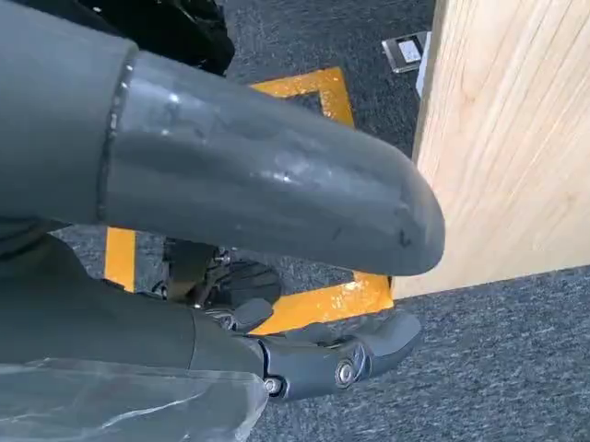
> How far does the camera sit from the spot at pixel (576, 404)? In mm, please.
~568 millimeters
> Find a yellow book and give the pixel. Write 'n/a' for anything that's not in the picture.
n/a
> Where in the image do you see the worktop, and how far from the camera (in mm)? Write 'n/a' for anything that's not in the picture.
(562, 138), 314 millimeters
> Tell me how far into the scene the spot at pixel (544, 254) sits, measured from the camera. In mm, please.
~572 millimeters
